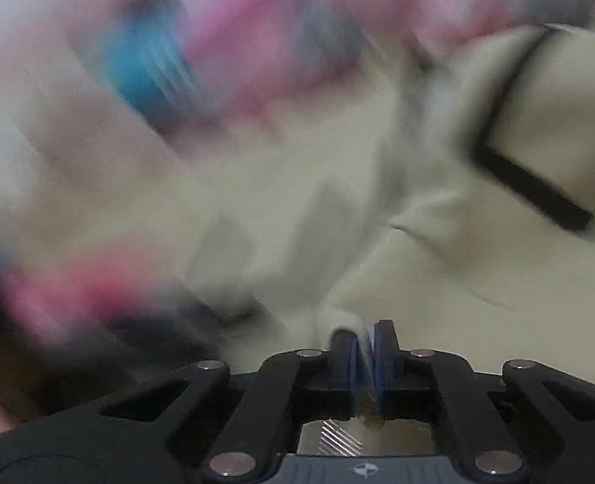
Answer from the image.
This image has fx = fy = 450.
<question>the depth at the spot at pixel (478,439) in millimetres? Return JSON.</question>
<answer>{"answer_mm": 63}</answer>
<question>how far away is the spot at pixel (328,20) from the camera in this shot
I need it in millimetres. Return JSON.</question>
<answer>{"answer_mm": 589}</answer>
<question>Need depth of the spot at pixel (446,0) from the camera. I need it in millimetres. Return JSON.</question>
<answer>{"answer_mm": 531}</answer>
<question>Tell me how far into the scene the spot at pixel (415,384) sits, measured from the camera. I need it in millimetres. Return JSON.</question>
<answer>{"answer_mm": 94}</answer>
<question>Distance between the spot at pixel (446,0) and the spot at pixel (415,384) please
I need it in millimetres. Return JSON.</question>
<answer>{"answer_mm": 589}</answer>
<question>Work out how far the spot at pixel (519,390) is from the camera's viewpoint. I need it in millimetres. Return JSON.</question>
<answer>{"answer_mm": 77}</answer>
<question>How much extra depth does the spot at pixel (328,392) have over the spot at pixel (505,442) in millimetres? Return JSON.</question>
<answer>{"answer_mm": 31}</answer>
